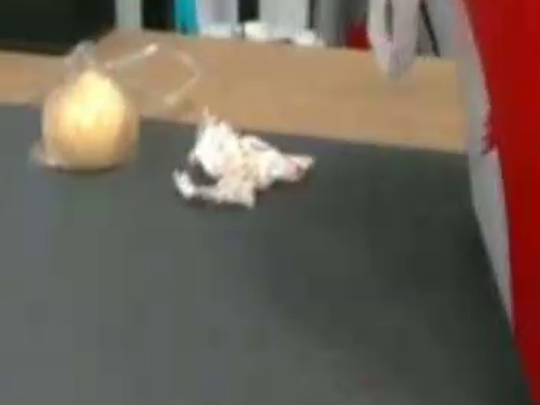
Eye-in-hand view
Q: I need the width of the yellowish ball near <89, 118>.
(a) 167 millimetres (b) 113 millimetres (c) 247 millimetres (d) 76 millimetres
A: (d)
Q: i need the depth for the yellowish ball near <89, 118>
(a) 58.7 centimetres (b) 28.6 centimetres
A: (a)
